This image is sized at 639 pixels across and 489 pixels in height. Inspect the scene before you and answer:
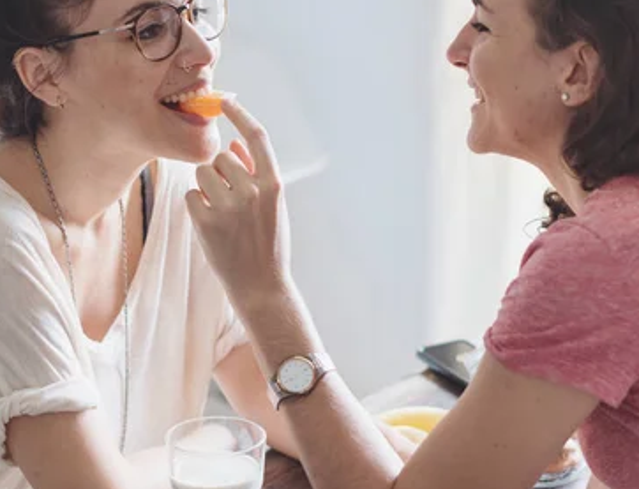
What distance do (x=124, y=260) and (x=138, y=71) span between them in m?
0.26

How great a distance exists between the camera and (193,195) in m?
1.29

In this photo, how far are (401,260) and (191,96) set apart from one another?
1.13m

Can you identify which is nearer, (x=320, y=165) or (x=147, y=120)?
(x=147, y=120)

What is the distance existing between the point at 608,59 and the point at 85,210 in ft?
2.30

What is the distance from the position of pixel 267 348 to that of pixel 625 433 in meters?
0.35

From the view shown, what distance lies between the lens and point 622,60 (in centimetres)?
111

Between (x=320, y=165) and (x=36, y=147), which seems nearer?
(x=36, y=147)

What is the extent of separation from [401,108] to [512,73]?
1.27 m

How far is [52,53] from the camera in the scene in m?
1.47

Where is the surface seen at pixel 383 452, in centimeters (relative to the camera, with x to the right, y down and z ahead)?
(6, 19, 116)

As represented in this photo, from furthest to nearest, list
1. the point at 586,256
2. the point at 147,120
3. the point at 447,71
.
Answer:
the point at 447,71 > the point at 147,120 > the point at 586,256

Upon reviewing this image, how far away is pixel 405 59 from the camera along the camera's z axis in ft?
7.97

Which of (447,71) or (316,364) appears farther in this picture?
(447,71)

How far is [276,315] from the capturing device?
123 centimetres

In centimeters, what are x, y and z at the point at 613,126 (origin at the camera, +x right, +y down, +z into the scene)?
(27, -11, 113)

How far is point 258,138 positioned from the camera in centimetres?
130

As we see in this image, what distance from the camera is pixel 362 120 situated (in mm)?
2535

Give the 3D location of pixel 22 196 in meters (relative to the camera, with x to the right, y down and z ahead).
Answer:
(-0.34, -0.06, 1.43)

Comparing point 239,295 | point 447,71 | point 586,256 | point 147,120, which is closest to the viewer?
point 586,256

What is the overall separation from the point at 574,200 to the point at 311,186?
1.46 metres

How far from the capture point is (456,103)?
7.87ft

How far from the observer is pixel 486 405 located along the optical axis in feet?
3.42
